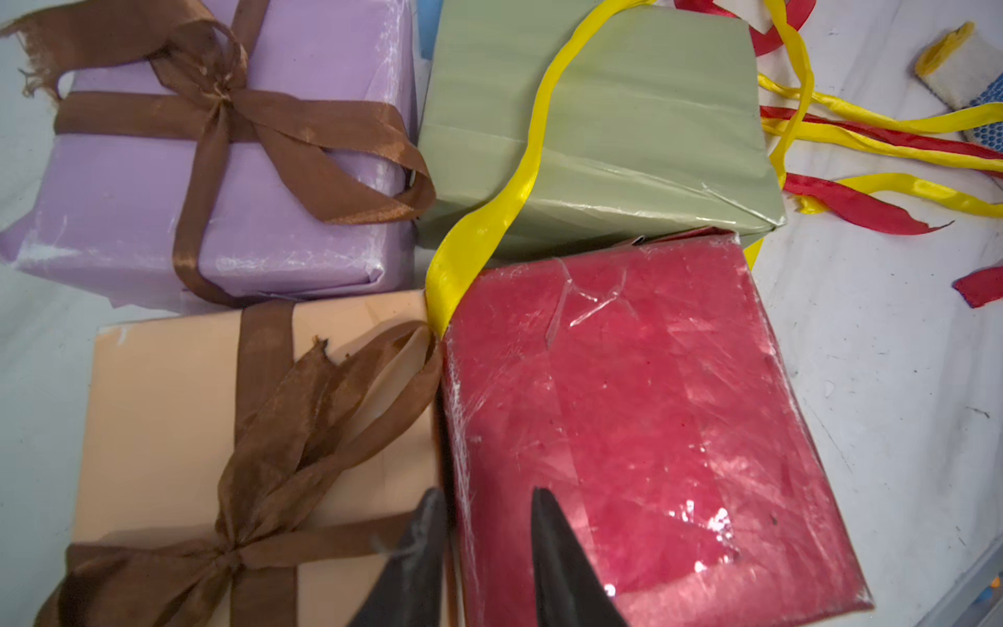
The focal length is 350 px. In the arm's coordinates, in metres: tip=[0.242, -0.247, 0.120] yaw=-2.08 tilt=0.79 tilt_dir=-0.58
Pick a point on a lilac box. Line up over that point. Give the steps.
Lilac box: at (92, 240)
Where the gripper would land: (489, 494)
Offset right in the picture: about -0.145 m
Offset up in the picture: about 0.081 m
Picture right, in the arm's axes = (cos(yaw), sin(yaw)) = (cos(-2.08), sin(-2.08)) = (-0.487, -0.873)
Picture up, in the arm's axes = (-sin(yaw), cos(yaw)) = (0.873, -0.487)
Move = offset right * picture right + offset up * picture up = -0.145 * (-0.487, -0.873) + 0.081 * (0.873, -0.487) = (0.141, 0.087) m
Goal = tip + move = (0.242, -0.247) + (0.141, 0.087) = (0.383, -0.160) m
Distance to move = sqrt(0.141^2 + 0.087^2) = 0.166 m
Lined up already (within 0.02 m)? 0.166 >= 0.02, so no
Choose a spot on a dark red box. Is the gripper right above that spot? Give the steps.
Dark red box: at (621, 397)
Where the gripper would land: (489, 494)
Offset right in the picture: about 0.047 m
Offset up in the picture: about 0.030 m
Picture right, in the arm's axes = (cos(yaw), sin(yaw)) = (cos(-2.08), sin(-2.08)) = (-0.487, -0.873)
Picture up, in the arm's axes = (-sin(yaw), cos(yaw)) = (0.873, -0.487)
Move = offset right * picture right + offset up * picture up = 0.047 * (-0.487, -0.873) + 0.030 * (0.873, -0.487) = (0.003, -0.056) m
Goal = tip + move = (0.242, -0.247) + (0.003, -0.056) = (0.245, -0.303) m
Distance to move = sqrt(0.003^2 + (-0.056)^2) = 0.056 m
Lined up (within 0.02 m)? 0.056 >= 0.02, so no
